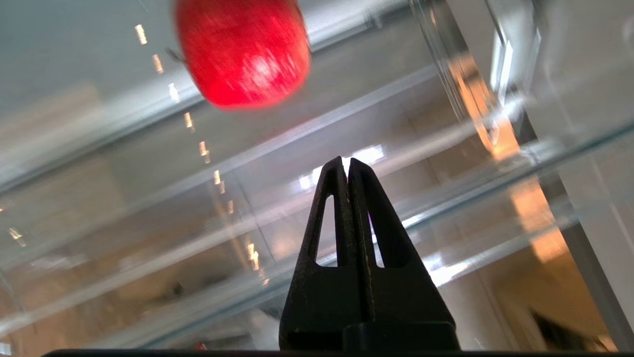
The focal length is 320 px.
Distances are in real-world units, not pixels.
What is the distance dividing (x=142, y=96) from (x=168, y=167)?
0.06 meters

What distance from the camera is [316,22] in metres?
0.28

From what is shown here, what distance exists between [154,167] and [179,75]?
8.7 centimetres

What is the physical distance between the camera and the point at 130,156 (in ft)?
0.95

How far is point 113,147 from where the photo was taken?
0.29 m

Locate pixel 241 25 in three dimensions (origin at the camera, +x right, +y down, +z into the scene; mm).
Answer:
(-41, -82, 173)

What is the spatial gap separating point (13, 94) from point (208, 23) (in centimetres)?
17.2

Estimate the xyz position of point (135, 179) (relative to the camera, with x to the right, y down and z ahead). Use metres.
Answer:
(-0.164, 0.000, 0.292)

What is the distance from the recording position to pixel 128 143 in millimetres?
290

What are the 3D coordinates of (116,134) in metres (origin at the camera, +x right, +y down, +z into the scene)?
(-0.179, -0.039, 0.287)

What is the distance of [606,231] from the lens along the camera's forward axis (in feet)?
0.73

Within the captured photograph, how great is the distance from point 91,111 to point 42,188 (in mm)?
92

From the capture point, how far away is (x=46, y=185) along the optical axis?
0.950ft

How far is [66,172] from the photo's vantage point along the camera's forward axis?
11.44 inches

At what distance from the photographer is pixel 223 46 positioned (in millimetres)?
176

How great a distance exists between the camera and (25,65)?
0.23 m

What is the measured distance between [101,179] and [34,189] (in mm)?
61
